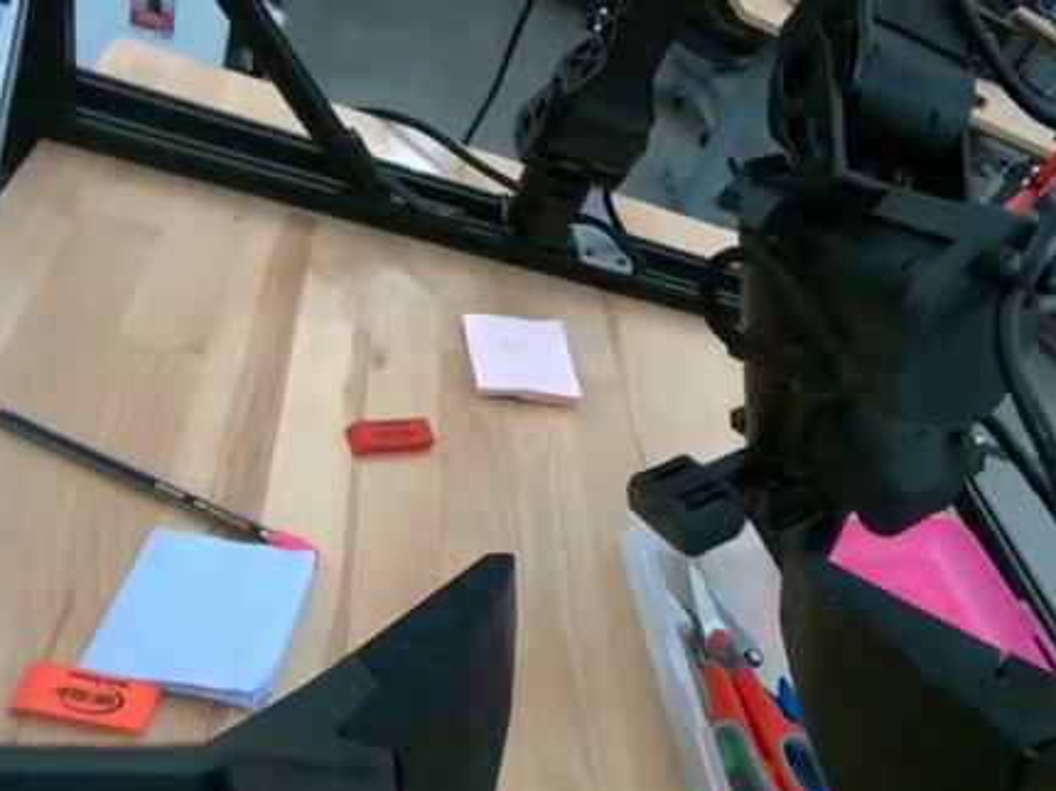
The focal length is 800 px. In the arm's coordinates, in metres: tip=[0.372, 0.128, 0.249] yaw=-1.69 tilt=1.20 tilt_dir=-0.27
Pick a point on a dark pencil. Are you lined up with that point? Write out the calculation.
Dark pencil: pixel (3, 416)
Spot straight below the gripper: below the image
Offset right in the image ~ -0.209 m
Offset up in the image ~ 0.217 m
Image right, in the arm's axes = (cos(yaw), sin(yaw)) = (cos(-1.69), sin(-1.69)) = (-0.119, -0.993)
Image up, in the arm's axes = (-sin(yaw), cos(yaw)) = (0.993, -0.119)
Move = offset right * image right + offset up * image up = -0.209 * (-0.119, -0.993) + 0.217 * (0.993, -0.119) = (0.240, 0.182) m
New position = tip + move = (0.372, 0.128) + (0.240, 0.182) = (0.612, 0.310) m
Length of the move = sqrt(0.240**2 + 0.182**2) = 0.301 m
Lined up (within 0.02 m)? 0.301 >= 0.02, so no
